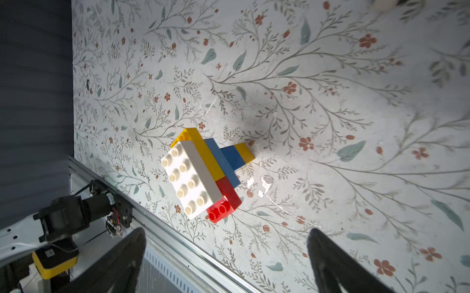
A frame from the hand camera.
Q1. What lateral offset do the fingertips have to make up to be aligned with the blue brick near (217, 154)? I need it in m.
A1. left 0.013

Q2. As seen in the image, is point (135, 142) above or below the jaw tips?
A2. above

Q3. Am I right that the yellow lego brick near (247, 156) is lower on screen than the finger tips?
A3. no

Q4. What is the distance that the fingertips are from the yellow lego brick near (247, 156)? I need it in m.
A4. 0.163

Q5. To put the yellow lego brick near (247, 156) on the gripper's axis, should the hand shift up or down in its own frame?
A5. down

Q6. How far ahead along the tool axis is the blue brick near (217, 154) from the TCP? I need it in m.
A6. 0.100

